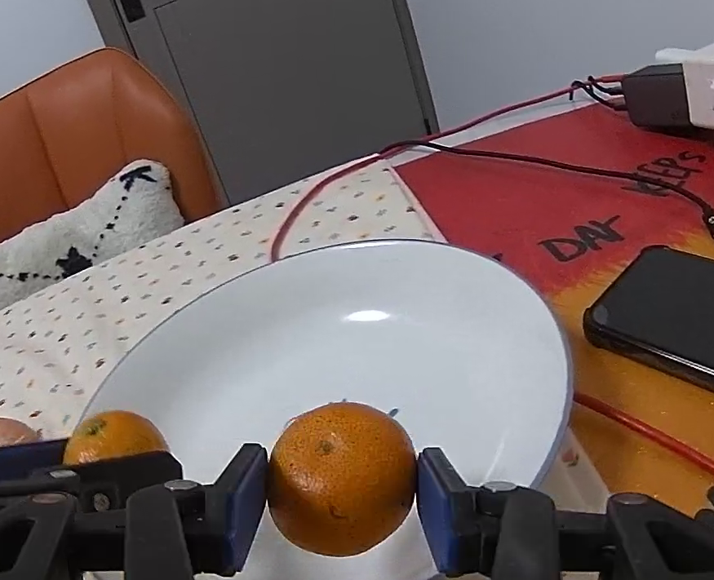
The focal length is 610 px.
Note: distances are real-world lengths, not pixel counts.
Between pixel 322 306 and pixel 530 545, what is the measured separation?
233 mm

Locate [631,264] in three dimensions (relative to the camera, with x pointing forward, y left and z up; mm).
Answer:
(284, -137, 14)

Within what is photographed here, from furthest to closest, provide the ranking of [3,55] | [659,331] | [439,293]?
[3,55] → [439,293] → [659,331]

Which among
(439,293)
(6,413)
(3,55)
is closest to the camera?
(439,293)

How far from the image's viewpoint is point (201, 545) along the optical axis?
9.2cm

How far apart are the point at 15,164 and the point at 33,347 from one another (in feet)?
1.866

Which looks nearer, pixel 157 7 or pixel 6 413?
pixel 6 413

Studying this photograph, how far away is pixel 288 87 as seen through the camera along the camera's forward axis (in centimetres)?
178.4

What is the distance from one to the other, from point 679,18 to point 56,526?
875 millimetres

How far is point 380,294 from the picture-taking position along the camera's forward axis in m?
0.294

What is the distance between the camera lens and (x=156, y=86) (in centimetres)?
82.3

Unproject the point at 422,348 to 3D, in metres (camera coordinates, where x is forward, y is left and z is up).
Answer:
(0.270, -0.029, -0.026)

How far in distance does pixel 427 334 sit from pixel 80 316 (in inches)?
11.08

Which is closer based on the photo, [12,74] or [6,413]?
[6,413]

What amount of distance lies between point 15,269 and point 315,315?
2.093 feet

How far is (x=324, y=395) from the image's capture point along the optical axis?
0.273m

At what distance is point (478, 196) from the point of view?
0.406 meters

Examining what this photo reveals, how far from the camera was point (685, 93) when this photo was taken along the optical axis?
14.62 inches

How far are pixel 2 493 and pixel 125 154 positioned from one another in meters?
0.823

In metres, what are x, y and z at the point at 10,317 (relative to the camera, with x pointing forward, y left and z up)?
(0.471, 0.303, -0.022)

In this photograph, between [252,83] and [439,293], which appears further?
[252,83]

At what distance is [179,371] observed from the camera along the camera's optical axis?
28.9cm

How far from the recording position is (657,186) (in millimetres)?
357
